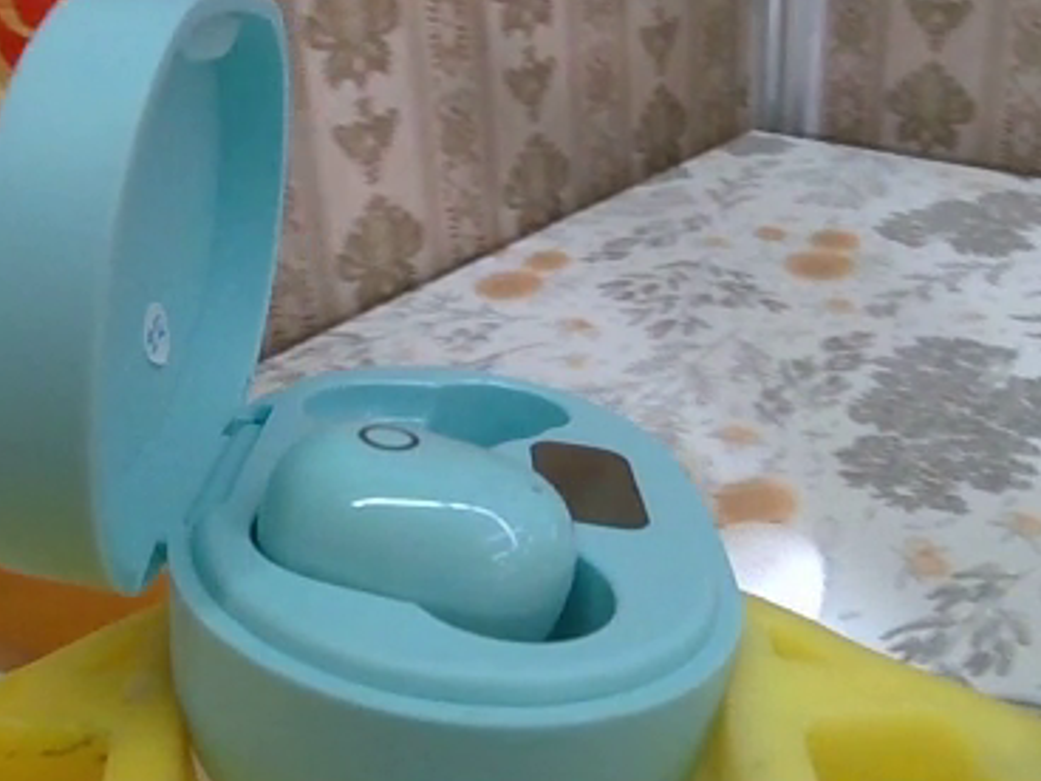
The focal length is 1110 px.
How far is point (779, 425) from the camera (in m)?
0.491
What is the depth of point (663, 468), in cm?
9.1
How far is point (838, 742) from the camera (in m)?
0.067
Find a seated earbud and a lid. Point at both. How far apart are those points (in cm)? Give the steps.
Seated earbud: at (388, 510), depth ≈ 6.8 cm
Lid: at (100, 326), depth ≈ 5.7 cm
Difference in the image plane ≈ 1.9 cm
Depth difference = 6.8 − 5.7 = 1.1 cm
Distance = √(difference in the image plane² + depth difference²) = √(1.9² + 1.1²) = 2.2 cm
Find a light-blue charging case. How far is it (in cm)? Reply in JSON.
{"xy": [425, 759], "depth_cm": 5.9}
